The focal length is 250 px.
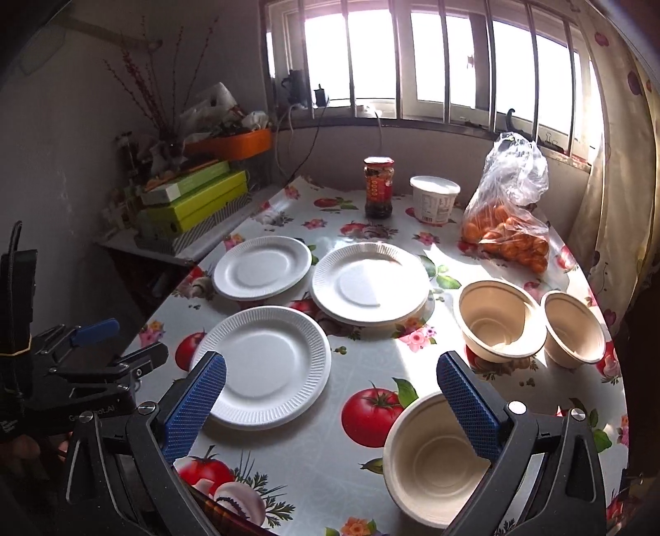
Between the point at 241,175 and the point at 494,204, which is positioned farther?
the point at 241,175

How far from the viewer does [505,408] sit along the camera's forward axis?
61 millimetres

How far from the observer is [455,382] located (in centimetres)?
8.7

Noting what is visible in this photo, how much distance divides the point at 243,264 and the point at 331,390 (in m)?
0.291

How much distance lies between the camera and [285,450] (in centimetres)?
19.9

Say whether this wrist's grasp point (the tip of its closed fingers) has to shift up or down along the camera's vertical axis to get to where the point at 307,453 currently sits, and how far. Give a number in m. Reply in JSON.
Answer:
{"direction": "down", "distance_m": 0.125}

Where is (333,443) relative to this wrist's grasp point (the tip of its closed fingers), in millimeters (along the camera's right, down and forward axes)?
(2, 117, 74)

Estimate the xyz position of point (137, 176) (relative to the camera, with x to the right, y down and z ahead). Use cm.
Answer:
(-78.4, -42.3, 74.9)

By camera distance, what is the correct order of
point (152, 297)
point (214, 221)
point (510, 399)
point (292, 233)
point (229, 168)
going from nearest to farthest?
point (510, 399) → point (292, 233) → point (214, 221) → point (229, 168) → point (152, 297)

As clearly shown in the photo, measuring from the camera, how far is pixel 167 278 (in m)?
0.878

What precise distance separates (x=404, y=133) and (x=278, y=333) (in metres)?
0.646

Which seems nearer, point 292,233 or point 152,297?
point 292,233

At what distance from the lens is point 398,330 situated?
1.005 ft

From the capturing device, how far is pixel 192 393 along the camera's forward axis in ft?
0.246

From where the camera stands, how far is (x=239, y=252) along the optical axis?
1.529ft

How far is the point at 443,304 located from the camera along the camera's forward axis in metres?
0.335

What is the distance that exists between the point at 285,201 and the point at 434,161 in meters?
0.441

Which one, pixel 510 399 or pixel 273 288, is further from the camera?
pixel 273 288

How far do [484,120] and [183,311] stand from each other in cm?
88.5

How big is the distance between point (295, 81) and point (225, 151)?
1.121ft

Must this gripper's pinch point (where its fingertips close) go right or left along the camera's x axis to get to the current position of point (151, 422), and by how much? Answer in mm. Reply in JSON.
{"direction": "left", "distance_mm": 56}

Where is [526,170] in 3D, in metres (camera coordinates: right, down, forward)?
(0.318, -0.177, 0.290)

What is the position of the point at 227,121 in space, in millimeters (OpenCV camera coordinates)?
(-330, -512, 652)

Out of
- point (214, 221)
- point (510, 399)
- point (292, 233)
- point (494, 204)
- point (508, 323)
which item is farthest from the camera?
point (214, 221)

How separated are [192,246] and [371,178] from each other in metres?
0.446

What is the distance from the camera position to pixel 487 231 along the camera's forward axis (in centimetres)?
42.7

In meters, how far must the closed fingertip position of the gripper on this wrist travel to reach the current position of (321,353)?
0.152
